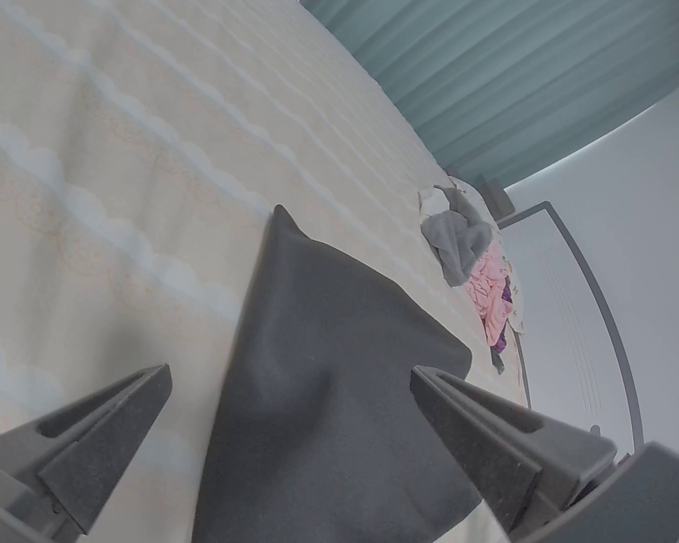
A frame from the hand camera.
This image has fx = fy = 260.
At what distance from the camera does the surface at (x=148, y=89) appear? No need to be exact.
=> About 12 cm.
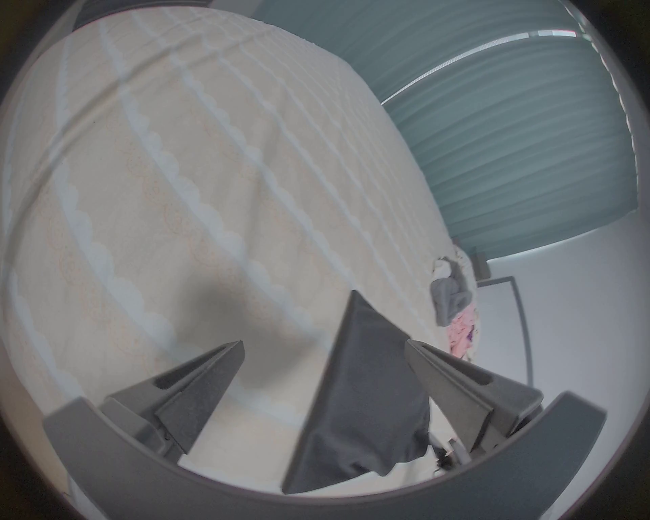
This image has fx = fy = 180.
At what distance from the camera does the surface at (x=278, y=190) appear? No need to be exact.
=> About 17 cm.
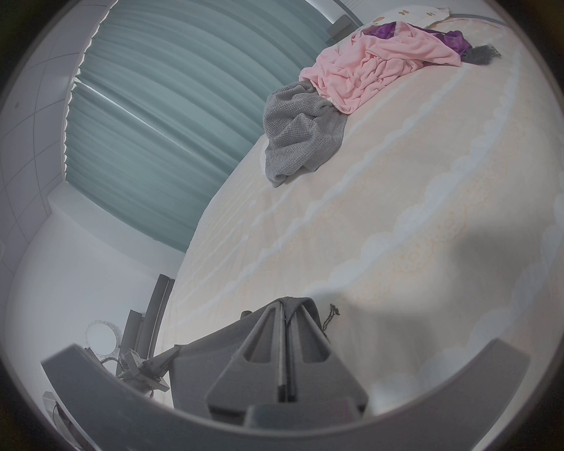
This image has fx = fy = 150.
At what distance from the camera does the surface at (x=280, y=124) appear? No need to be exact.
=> About 20 cm.
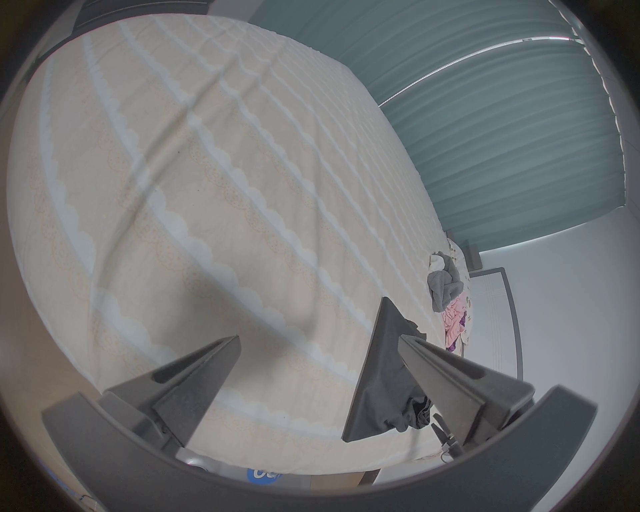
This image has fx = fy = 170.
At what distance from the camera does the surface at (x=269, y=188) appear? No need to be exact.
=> About 18 cm.
